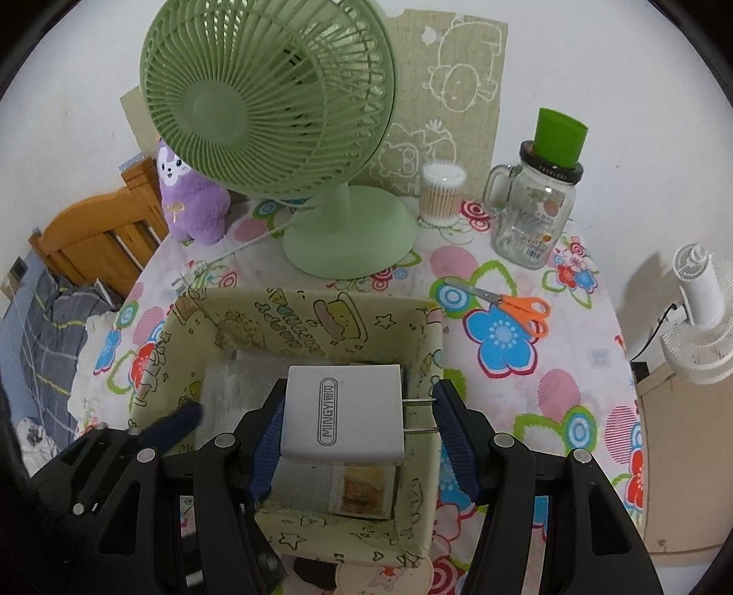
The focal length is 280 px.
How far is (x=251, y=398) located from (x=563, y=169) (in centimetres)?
34.2

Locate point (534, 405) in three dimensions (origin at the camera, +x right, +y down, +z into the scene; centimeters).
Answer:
(15.5, 8.4, 21.4)

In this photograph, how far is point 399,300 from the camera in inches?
6.75

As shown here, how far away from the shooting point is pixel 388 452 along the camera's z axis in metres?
0.089

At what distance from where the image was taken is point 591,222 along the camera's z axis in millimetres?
368

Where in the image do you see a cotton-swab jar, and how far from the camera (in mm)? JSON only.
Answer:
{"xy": [442, 195], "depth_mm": 311}

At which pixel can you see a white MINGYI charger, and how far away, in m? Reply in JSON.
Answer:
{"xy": [344, 412], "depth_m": 0.098}

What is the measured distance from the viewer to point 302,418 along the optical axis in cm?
9.7

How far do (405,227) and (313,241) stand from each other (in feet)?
0.373

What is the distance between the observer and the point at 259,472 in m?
0.069

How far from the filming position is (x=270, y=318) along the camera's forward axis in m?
0.198

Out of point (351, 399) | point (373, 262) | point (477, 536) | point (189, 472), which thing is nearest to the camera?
point (189, 472)

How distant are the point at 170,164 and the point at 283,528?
438 millimetres

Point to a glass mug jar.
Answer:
(532, 215)

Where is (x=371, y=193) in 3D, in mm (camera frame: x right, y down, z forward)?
(9, -165, 363)

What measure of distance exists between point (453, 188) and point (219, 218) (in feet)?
1.076

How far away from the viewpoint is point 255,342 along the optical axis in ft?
0.759

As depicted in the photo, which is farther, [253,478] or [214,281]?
[214,281]

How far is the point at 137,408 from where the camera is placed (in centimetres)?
13.9

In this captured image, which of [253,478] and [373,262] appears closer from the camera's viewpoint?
[253,478]

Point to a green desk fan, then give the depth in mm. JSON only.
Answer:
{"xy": [293, 115], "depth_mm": 130}

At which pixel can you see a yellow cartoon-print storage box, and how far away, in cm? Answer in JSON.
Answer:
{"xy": [193, 330], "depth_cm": 19.8}
